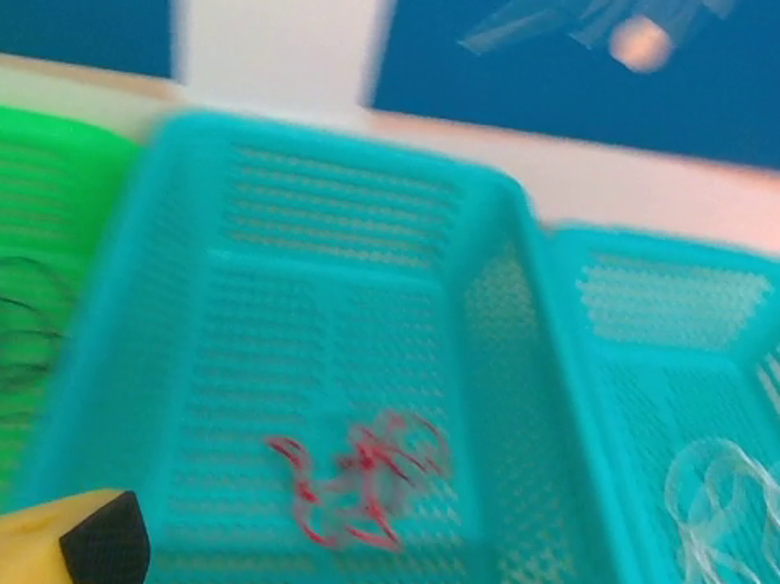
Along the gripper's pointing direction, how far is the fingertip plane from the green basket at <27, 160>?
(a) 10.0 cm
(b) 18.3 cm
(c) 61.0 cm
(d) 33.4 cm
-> d
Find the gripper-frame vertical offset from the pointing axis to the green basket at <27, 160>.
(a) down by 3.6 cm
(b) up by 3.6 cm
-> a
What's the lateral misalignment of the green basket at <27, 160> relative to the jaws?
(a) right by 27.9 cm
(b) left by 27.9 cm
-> b
